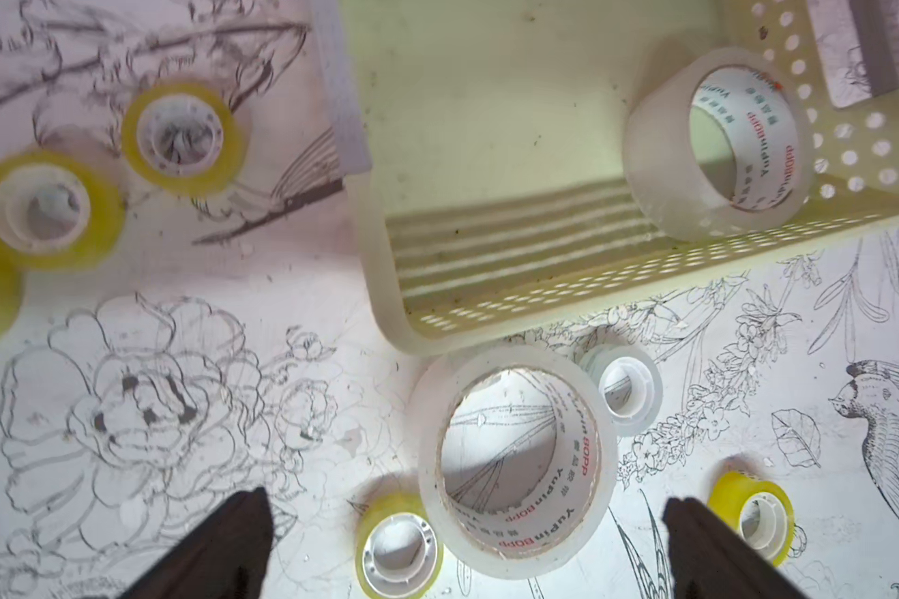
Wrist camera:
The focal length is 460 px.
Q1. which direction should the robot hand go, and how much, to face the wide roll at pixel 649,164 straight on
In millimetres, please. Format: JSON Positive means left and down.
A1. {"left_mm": -105, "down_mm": -15}

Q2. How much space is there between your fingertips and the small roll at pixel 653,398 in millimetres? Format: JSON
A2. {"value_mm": 194}

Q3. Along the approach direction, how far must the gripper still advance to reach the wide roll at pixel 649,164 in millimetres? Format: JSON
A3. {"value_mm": 197}

